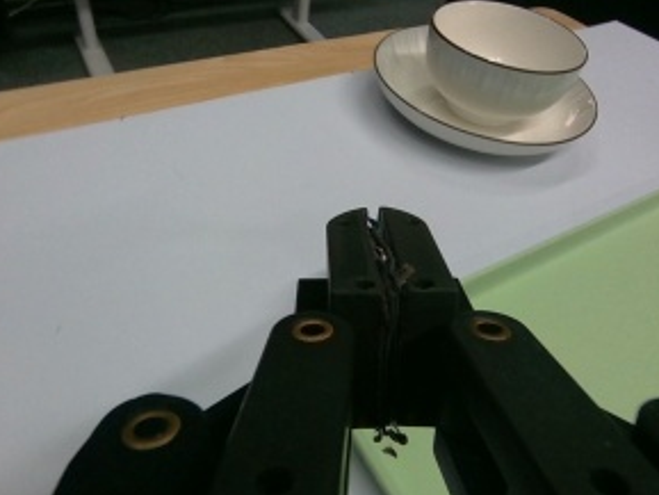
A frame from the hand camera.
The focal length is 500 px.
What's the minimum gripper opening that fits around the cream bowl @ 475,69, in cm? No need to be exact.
Around 11 centimetres, I'd say.
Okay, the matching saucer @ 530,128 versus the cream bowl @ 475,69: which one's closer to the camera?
The cream bowl is closer.
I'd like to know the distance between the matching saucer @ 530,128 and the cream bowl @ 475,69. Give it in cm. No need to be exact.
Close to 8 centimetres.
